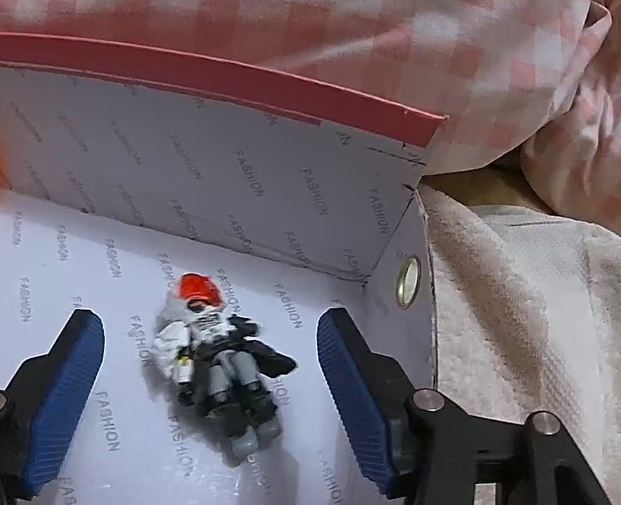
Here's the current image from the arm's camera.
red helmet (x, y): (x=197, y=288)
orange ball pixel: orange ball not found
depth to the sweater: sweater not visible
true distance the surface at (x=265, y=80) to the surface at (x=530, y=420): 5.0 inches
